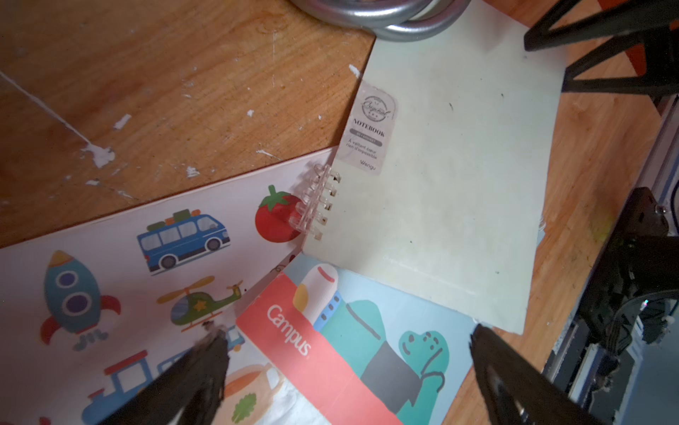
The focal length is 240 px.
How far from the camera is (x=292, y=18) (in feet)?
0.57

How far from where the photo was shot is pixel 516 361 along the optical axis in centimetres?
7.4

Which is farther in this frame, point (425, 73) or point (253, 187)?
point (425, 73)

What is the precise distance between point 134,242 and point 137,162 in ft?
0.14

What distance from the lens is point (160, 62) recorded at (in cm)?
14.2

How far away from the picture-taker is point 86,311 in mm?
119

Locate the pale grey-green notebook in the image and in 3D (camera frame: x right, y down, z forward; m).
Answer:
(451, 176), at (0.089, -0.023, 0.192)

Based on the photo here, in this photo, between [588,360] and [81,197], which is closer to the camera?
[81,197]

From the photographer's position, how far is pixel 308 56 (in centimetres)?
17.4

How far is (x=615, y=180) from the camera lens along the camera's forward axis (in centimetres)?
29.5

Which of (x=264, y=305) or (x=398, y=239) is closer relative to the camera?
(x=264, y=305)

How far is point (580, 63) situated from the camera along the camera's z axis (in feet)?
0.61

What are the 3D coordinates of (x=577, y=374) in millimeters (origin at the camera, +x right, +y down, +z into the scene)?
(238, 158, 239)

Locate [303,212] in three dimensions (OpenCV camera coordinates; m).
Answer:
(-0.025, 0.003, 0.159)

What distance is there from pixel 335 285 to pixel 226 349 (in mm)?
77

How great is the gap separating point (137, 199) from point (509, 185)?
0.28 m

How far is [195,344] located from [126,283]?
0.05 metres

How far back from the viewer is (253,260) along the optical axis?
5.79 inches
